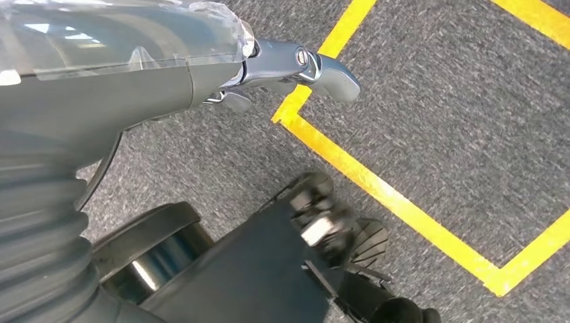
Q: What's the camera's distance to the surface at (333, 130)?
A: 14.4 inches.
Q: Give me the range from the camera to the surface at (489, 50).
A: 12.3 inches.
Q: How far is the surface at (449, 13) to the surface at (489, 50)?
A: 2.4 inches.
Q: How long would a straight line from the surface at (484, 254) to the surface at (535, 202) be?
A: 3.0 inches.
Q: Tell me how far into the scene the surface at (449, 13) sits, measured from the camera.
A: 12.7 inches.
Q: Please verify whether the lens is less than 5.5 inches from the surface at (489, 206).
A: No.
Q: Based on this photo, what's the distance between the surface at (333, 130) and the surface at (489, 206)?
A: 7.6 inches.
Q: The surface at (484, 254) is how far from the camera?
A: 12.9 inches.
